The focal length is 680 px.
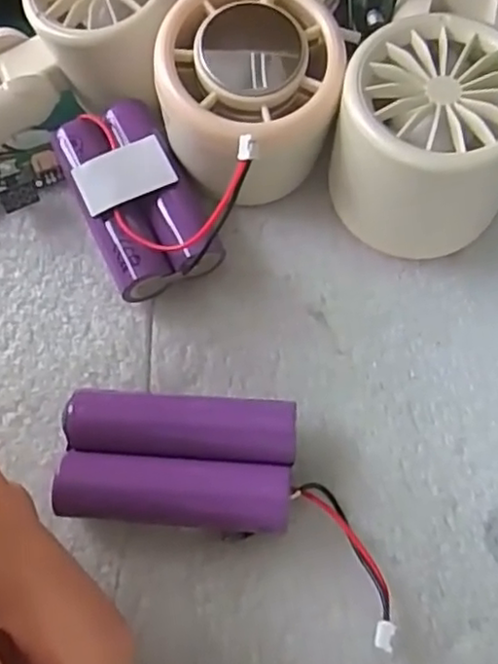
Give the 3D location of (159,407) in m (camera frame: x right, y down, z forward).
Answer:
(-0.026, 0.021, 0.200)

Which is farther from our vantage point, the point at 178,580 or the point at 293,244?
the point at 293,244

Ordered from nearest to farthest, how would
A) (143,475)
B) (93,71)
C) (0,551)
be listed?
1. (0,551)
2. (143,475)
3. (93,71)

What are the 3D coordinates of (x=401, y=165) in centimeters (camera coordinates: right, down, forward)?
(4.0, -4.4, 17.5)

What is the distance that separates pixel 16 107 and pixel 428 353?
0.524ft

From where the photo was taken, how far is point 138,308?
0.222 meters

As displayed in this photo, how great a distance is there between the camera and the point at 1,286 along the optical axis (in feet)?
0.752

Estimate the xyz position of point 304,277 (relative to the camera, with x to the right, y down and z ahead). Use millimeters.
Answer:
(19, -19, 226)

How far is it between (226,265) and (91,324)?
0.048 meters

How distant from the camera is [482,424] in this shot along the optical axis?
208mm

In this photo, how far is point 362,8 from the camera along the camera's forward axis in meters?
0.213

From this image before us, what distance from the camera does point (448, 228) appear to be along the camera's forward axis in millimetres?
198

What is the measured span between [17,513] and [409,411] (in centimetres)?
11.7

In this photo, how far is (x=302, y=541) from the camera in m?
0.200

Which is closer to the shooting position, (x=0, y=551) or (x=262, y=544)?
(x=0, y=551)

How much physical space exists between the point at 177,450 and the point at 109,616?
5.1 cm

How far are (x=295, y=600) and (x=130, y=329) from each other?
0.094m

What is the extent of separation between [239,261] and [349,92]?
0.068 metres

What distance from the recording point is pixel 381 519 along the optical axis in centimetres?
20.1

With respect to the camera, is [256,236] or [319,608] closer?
[319,608]

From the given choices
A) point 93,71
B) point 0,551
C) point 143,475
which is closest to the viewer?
point 0,551

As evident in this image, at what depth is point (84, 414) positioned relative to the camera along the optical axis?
0.199 metres

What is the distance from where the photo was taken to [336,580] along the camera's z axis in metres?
0.196
